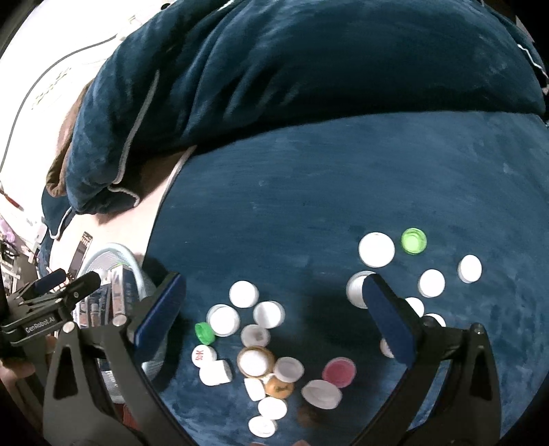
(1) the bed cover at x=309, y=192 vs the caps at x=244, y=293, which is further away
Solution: the bed cover
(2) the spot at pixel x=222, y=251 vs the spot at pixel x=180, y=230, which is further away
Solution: the spot at pixel x=180, y=230
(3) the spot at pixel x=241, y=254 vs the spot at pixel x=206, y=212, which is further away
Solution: the spot at pixel x=206, y=212
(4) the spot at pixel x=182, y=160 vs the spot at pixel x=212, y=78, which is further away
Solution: the spot at pixel x=182, y=160
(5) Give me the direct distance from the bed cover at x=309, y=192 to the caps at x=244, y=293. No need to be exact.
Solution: 15 cm
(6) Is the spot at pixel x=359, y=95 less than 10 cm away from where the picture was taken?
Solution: nope
